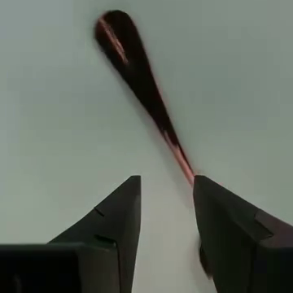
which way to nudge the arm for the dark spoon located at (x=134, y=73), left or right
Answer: Left.
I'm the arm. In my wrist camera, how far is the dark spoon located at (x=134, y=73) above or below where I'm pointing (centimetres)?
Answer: 4.5 cm up.
